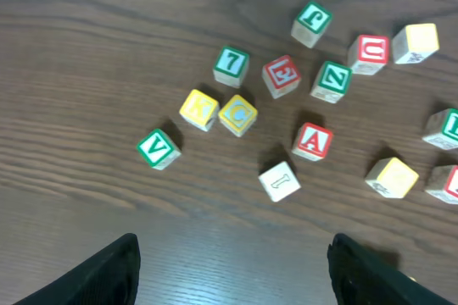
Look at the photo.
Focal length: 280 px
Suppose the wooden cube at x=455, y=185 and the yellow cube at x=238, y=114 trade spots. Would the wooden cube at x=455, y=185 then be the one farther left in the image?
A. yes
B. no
A.
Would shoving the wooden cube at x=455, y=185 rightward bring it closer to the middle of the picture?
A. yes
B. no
B.
